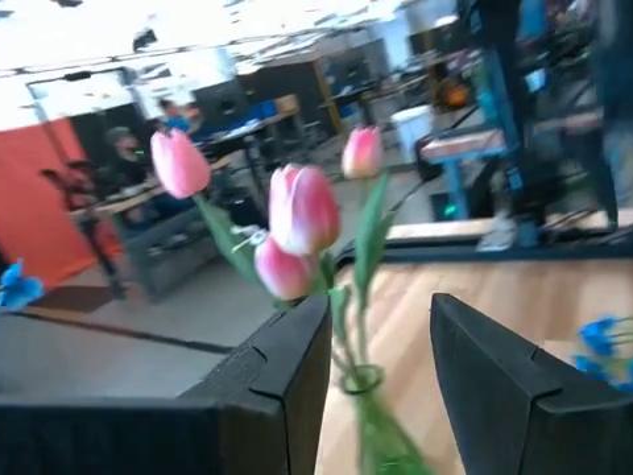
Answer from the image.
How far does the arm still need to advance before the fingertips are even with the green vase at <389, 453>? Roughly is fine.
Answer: 17 cm
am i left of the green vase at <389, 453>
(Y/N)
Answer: Y
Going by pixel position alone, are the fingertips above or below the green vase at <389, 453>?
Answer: above
